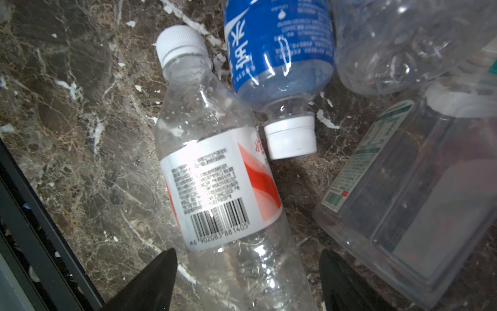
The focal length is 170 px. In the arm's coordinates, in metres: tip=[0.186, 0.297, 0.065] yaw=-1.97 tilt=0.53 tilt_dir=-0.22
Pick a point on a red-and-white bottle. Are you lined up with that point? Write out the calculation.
Red-and-white bottle: at (220, 183)
Where the gripper would land: (244, 260)
Error right in the image ~ -0.010 m
Error up in the image ~ 0.040 m
Image right, in the arm's axes = (cos(yaw), sin(yaw)) = (cos(-1.97), sin(-1.97)) = (-0.389, -0.921)
Image up, in the arm's axes = (-sin(yaw), cos(yaw)) = (0.921, -0.389)
Move = error right * image right + error up * image up = -0.010 * (-0.389, -0.921) + 0.040 * (0.921, -0.389) = (0.041, -0.006) m
New position = tip + move = (0.186, 0.297) + (0.041, -0.006) = (0.227, 0.291) m
Length of the move = sqrt(0.041**2 + (-0.006)**2) = 0.041 m
Lined up (within 0.02 m)? 0.041 >= 0.02, so no
